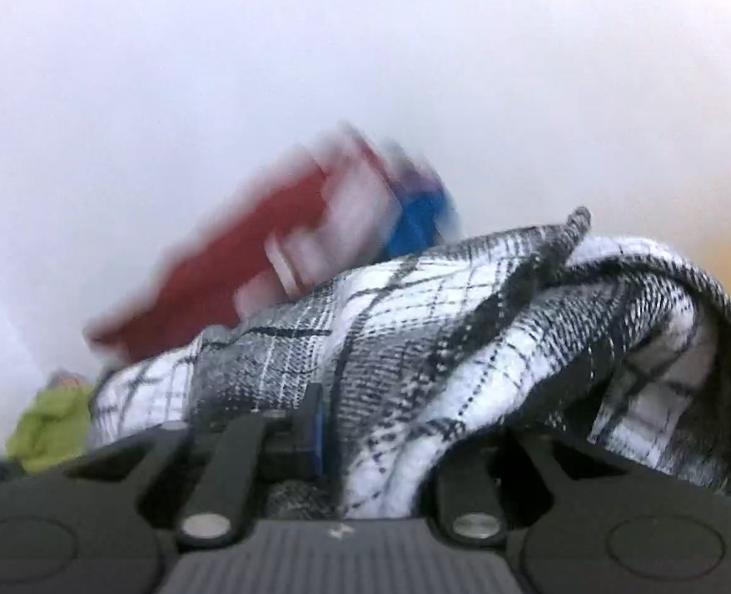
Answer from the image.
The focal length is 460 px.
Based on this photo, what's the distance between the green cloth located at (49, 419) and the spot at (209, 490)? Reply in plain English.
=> Straight-line distance, the green cloth located at (49, 419) to the spot at (209, 490): 95.9 centimeters.
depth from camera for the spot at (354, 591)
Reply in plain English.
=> From where the picture was taken, the spot at (354, 591) is about 4.7 centimeters away.
